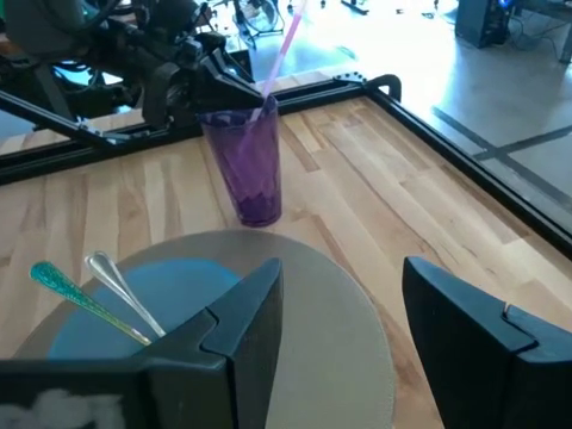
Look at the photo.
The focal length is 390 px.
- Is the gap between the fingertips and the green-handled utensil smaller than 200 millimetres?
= No.
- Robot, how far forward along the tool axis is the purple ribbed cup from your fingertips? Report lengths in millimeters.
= 328
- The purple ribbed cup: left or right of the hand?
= left
